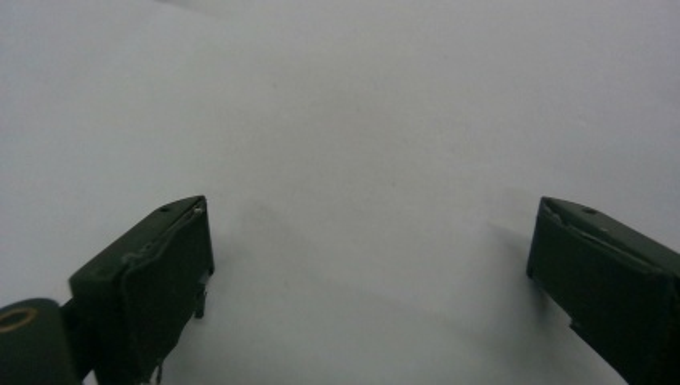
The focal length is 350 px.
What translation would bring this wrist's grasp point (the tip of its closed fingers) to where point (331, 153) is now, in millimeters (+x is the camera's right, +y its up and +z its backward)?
(-12, 20, -5)

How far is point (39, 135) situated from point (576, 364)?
0.176 meters

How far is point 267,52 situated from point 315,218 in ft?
0.240

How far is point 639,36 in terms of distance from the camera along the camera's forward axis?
0.141 metres

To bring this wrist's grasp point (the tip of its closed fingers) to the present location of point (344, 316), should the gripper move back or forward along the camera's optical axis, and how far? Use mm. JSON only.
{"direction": "back", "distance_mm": 17}

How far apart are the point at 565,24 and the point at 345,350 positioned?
0.507 ft

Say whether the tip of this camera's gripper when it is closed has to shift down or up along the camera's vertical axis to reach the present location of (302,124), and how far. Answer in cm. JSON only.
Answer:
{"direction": "up", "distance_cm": 3.0}

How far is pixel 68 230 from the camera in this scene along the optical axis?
105 millimetres

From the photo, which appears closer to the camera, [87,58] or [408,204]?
[408,204]

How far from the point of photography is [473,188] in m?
0.112

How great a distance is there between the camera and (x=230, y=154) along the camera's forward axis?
117mm

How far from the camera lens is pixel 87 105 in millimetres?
126

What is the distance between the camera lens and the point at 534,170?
0.115m

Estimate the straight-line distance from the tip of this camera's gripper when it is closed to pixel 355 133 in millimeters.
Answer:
28

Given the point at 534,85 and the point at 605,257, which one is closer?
the point at 605,257

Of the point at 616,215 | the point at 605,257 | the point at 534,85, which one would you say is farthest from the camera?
the point at 534,85

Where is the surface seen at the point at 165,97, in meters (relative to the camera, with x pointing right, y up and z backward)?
(-0.064, 0.035, -0.127)

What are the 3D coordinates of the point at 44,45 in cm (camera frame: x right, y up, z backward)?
(-11.8, 5.8, -13.8)

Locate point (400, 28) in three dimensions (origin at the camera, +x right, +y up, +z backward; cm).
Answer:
(2.5, 6.7, -14.3)

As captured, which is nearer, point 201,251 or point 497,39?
point 201,251

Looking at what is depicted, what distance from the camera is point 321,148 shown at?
0.386 ft

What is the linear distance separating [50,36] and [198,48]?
0.202ft

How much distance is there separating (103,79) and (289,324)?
11.5 cm

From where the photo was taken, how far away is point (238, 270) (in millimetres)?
100

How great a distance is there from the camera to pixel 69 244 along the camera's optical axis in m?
0.103

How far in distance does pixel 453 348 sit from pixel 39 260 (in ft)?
0.393

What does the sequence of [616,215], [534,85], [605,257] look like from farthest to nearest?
[534,85] > [616,215] > [605,257]
